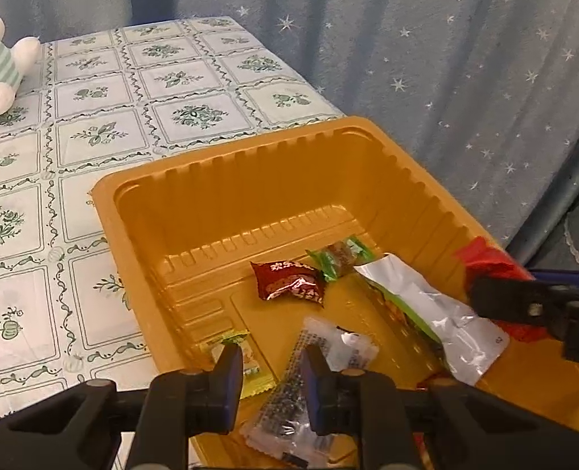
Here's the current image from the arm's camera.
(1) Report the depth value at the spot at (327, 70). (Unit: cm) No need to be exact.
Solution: The spot at (327, 70) sits 78 cm from the camera.
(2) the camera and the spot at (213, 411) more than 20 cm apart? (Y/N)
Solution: N.
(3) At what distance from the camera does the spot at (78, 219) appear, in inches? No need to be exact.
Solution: The spot at (78, 219) lies at roughly 12 in from the camera.
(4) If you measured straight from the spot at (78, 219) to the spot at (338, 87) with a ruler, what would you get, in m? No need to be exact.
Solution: distance from the spot at (78, 219) to the spot at (338, 87) is roughly 0.65 m
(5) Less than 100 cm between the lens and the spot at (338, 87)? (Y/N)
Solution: Y.
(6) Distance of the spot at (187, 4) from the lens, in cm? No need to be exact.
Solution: Looking through the camera, the spot at (187, 4) is about 62 cm away.
